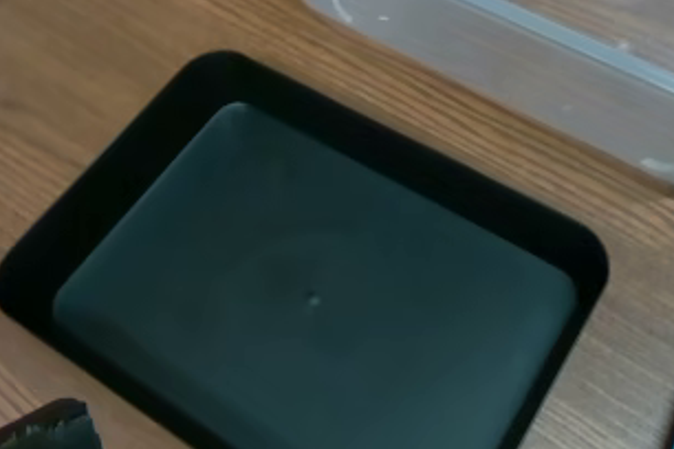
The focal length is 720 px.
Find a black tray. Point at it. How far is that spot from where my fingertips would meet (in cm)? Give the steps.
Where the fingertips would meet: pixel (434, 439), depth: about 9.5 cm
Black tray: pixel (322, 296), depth: about 39.0 cm
Forward = object depth - fingertip depth = 39.0 - 9.5 = 29.5 cm
Right of the fingertips: about -6.4 cm
Down from the fingertips: about 2.6 cm
Straight-line distance = sqrt(forward^2 + right^2 + down^2) = sqrt(29.5^2 + (-6.4)^2 + 2.6^2) = 30.3 cm
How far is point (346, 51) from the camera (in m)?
0.474
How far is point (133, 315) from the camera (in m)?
0.389
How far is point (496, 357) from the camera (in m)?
0.371
